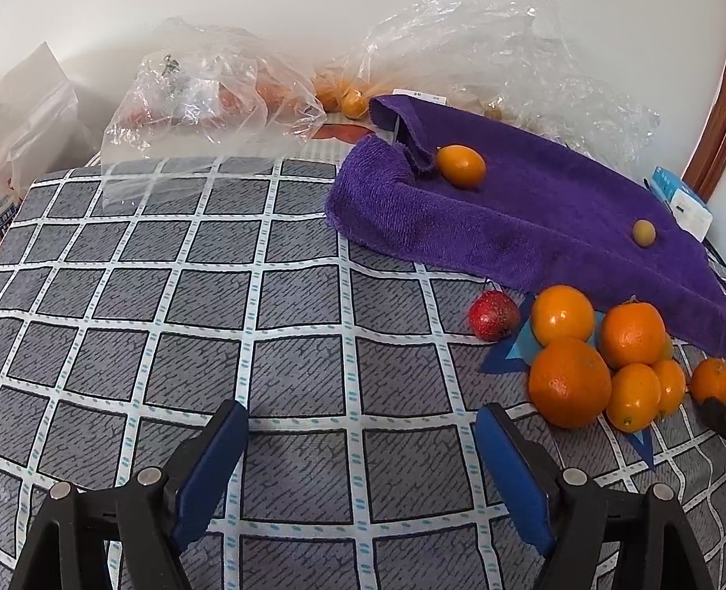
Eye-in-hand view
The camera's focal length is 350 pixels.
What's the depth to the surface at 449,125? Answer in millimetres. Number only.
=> 298
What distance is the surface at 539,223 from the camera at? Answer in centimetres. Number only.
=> 23.0
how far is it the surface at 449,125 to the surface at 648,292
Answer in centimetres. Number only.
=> 23.0
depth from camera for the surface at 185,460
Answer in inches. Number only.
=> 2.8
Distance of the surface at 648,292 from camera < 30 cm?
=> Yes
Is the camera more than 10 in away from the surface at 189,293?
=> No
